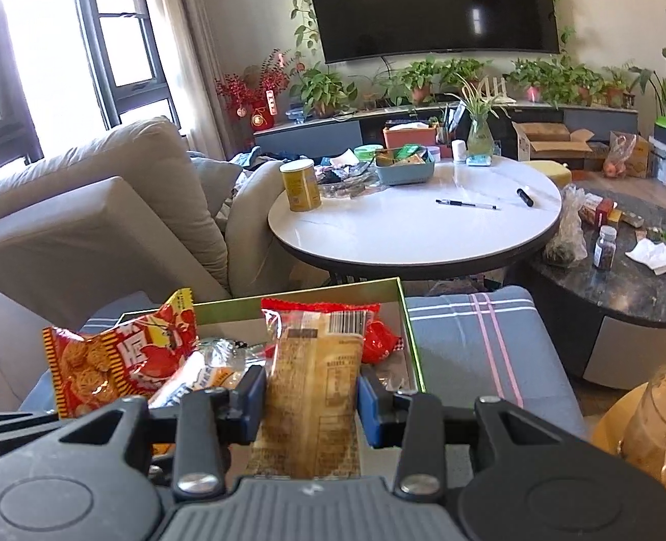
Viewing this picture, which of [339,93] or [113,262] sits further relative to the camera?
[339,93]

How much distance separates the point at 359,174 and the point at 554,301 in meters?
0.615

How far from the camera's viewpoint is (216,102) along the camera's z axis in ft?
7.070

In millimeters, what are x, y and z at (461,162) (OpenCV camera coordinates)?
(387, -325, 1062)

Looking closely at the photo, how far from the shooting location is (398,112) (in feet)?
6.874

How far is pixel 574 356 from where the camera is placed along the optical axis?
65.9 centimetres

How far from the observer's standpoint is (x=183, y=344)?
26.8 cm

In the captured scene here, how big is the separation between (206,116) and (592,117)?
8.021 ft

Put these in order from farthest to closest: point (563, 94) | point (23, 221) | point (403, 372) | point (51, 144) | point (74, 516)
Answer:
point (563, 94) → point (51, 144) → point (23, 221) → point (403, 372) → point (74, 516)

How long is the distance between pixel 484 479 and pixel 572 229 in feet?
2.721

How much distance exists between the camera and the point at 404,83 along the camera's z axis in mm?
2058

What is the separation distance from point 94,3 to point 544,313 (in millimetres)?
2278

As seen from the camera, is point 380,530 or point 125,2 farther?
point 125,2

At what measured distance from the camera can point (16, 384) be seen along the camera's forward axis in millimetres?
869

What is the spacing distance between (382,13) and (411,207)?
1.814m

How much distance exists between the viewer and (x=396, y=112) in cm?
209.5

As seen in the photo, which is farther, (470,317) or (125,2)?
(125,2)

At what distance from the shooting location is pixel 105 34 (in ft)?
4.834

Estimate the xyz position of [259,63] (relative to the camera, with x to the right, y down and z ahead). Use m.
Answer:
(-0.463, -1.362, 2.191)

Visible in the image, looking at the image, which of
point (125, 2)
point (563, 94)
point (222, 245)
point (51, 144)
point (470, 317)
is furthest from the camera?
point (563, 94)

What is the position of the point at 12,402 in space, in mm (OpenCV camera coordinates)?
(-1028, 418, 835)

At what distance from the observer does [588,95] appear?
1835mm

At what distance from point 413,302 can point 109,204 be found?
41.9cm
